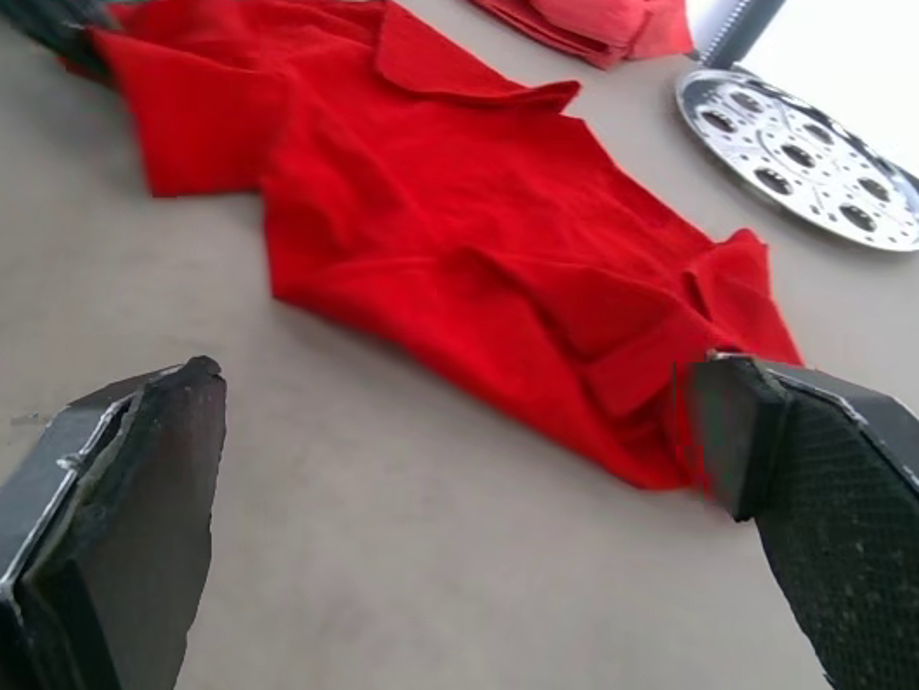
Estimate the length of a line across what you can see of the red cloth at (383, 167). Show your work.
Actual span ≈ 28.9 cm
Edge pixels: (128, 33), (727, 348)
Apparent span = √((727 - 128)² + (348 - 33)²) = 677 px
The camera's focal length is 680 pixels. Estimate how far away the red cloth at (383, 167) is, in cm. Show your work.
Distance = focal length × actual span / apparent span = 680 × 28.9 / 677 = 29.0 cm
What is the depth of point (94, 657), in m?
0.06
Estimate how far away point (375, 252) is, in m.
0.27
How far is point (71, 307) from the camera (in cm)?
22.0
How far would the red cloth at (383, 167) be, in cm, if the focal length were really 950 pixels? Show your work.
Distance = focal length × actual span / apparent span = 950 × 28.9 / 677 = 40.6 cm
